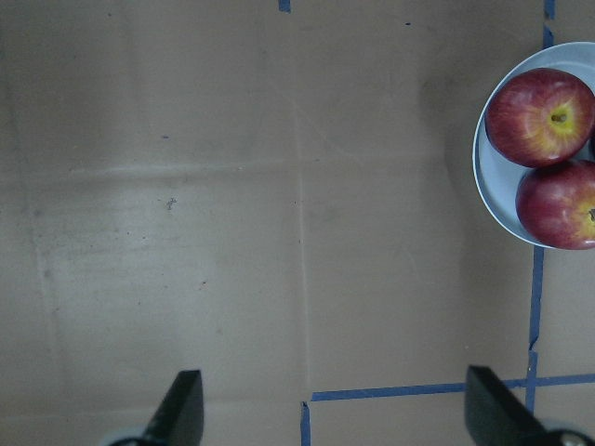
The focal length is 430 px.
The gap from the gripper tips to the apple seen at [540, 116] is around 11.0 inches.
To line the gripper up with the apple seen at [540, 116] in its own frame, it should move 6.7 inches right and 4.8 inches up.
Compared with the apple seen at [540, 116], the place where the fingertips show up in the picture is lower.
